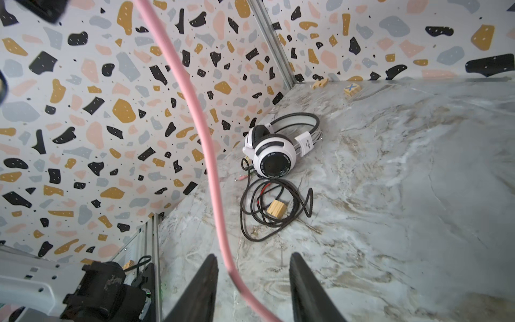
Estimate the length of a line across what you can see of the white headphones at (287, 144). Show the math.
Actual size: about 17.6 cm
Edge pixels: (249, 158), (321, 132)
Size in pixels = sqrt((321 - 249)^2 + (158 - 132)^2) = 77 px
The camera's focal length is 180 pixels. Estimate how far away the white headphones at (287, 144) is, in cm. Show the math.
Distance from the camera = focal length * actual size / size in pixels = 180 * 17.6 / 77 = 41.1 cm
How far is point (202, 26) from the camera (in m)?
0.581
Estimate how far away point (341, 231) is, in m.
0.285
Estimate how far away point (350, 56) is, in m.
0.508
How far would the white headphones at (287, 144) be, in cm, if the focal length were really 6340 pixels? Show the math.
Distance from the camera = focal length * actual size / size in pixels = 6340 * 17.6 / 77 = 1449.1 cm
